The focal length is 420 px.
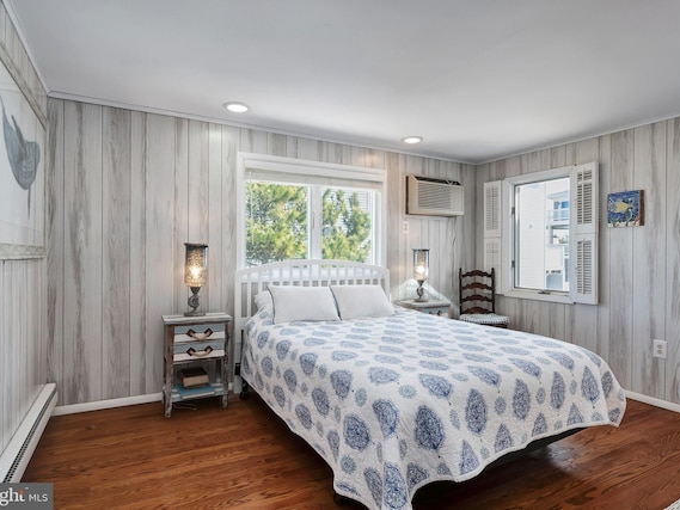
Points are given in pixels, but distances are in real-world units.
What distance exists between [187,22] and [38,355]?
232 cm

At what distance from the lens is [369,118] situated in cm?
351

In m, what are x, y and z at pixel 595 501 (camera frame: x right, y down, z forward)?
(1.26, 1.22, 2.01)

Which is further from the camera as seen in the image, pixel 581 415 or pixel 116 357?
pixel 116 357

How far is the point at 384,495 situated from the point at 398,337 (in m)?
1.27

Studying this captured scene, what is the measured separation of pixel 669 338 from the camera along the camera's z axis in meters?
3.27

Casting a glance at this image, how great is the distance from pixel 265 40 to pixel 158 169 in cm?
166

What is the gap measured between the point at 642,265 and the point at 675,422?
1234 mm

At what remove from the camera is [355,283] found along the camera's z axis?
4212 mm

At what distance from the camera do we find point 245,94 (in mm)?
3025

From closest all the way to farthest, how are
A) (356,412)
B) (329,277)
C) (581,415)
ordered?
(356,412) → (581,415) → (329,277)

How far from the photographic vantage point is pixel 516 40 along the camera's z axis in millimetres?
2170

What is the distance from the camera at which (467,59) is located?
7.88 feet

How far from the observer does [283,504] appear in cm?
200

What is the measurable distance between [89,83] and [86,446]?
238 centimetres

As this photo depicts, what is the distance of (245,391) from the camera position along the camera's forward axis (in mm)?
3532

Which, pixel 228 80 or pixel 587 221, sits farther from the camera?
pixel 587 221

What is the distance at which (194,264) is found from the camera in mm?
3259

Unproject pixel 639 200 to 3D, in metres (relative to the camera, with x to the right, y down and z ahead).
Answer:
(2.54, -0.46, 3.44)

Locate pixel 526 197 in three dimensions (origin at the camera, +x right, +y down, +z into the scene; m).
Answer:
(2.09, -0.64, 4.59)

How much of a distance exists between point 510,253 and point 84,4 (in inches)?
168

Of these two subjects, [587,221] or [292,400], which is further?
[587,221]

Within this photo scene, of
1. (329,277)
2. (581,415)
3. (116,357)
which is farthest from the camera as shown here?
(329,277)
